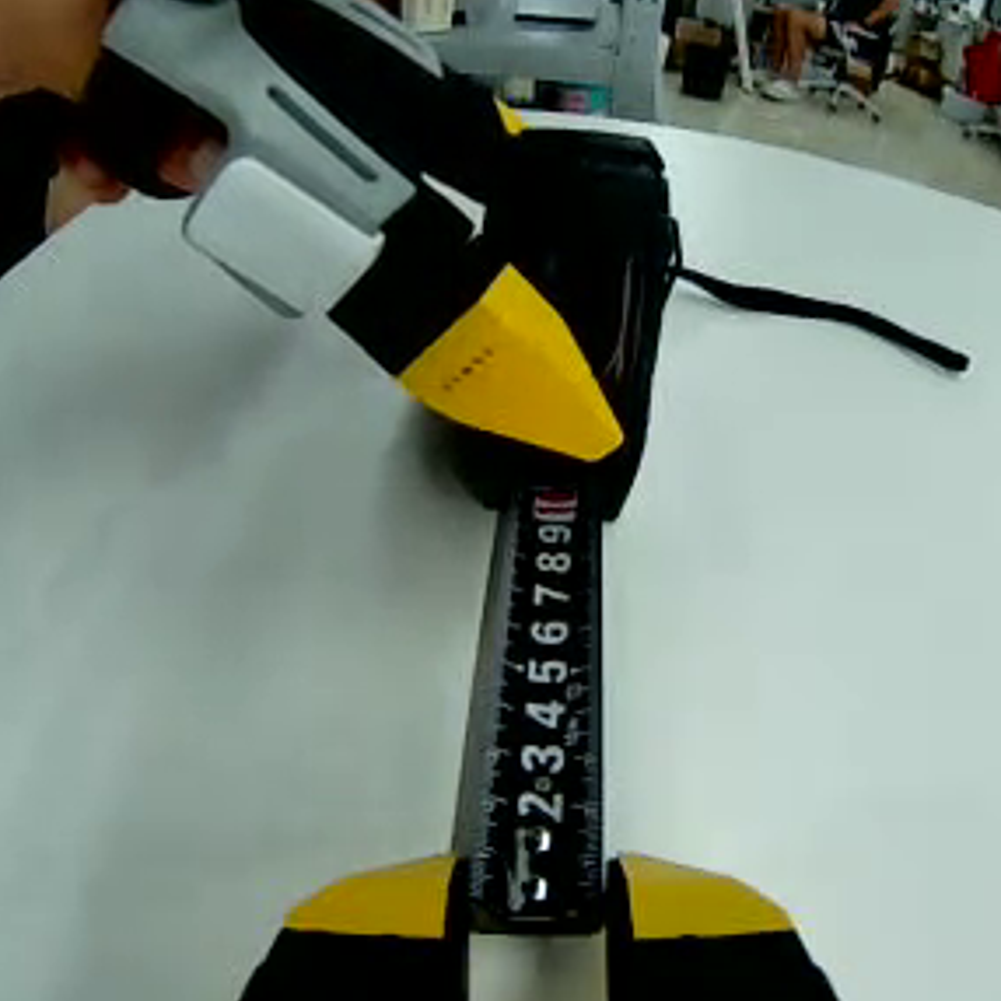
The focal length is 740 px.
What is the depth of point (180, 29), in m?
0.09
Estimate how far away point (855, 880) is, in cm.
12.9
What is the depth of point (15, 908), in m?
0.10
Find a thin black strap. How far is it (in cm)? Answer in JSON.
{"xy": [740, 295], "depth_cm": 28.0}
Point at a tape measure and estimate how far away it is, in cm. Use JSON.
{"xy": [530, 810], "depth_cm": 12.2}
